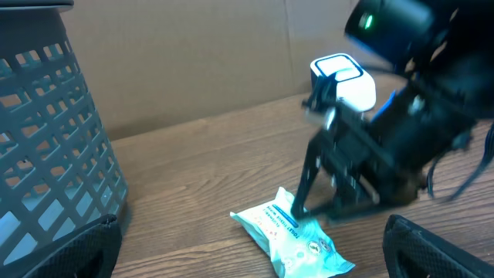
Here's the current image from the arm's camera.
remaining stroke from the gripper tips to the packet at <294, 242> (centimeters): 10
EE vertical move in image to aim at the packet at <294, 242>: down
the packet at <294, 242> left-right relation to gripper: right
